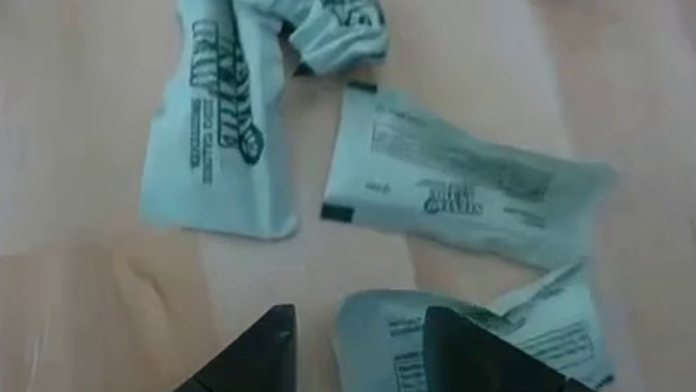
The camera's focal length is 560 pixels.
In the pointing direction, the distance still to close between the jaws and the pale green-and-white packet at (540,316) is 1.3 centimeters.
To bring the tool in line with the pale green-and-white packet at (540,316), nudge it right.
